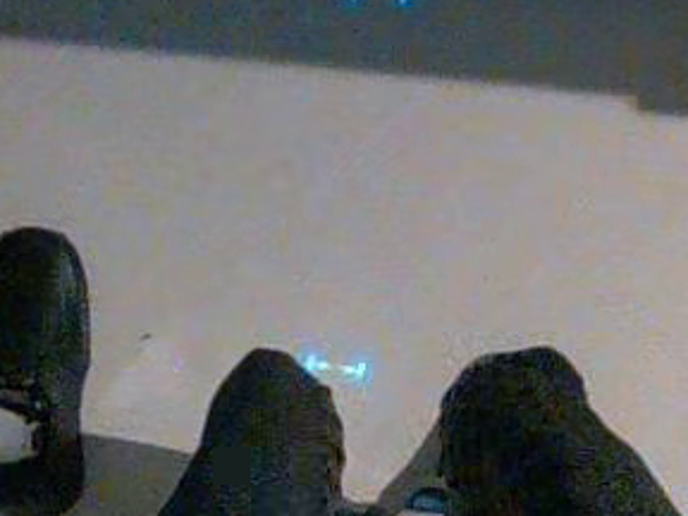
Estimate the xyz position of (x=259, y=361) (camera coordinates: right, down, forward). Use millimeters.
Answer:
(-9, 11, 102)

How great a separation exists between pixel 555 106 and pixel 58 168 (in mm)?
329

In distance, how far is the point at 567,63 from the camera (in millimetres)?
622

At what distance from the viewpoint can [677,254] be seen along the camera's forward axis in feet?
2.012

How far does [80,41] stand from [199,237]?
15.3 centimetres

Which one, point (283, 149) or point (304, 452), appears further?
point (283, 149)

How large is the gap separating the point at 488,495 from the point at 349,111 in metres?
0.559

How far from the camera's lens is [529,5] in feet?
2.049

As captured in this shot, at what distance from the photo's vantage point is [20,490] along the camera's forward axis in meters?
0.608

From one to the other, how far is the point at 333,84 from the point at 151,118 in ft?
0.402

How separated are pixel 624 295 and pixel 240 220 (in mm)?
253

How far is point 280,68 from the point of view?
2.072 ft

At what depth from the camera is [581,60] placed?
2.039ft

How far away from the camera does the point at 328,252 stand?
0.627 m

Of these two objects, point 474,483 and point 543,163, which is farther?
point 543,163

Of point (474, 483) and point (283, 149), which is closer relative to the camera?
point (474, 483)

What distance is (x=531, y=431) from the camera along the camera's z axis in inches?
3.20

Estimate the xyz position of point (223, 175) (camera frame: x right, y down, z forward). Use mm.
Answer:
(-80, -54, 634)

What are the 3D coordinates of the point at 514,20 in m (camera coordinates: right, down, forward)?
(0.109, -0.152, 0.625)

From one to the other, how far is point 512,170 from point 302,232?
0.464 feet

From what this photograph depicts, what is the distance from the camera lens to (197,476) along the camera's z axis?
3.05 inches
